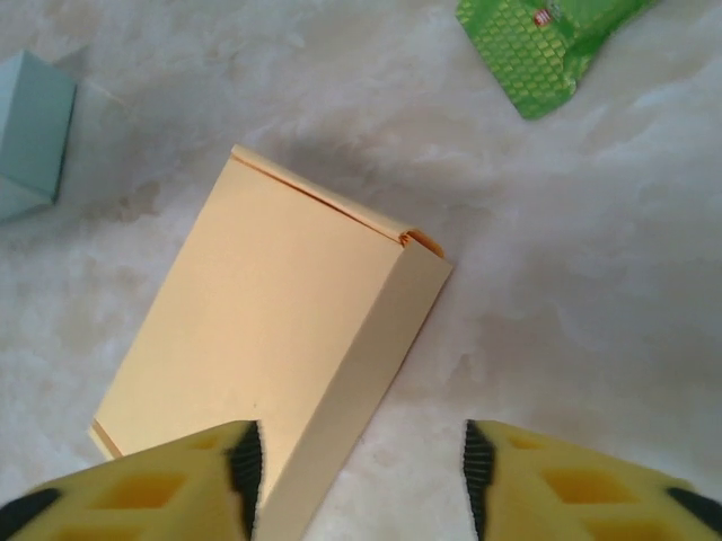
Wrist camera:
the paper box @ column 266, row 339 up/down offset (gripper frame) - 2.4 cm down
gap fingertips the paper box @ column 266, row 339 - 8.6 cm
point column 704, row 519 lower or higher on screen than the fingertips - lower
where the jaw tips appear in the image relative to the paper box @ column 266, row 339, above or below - below
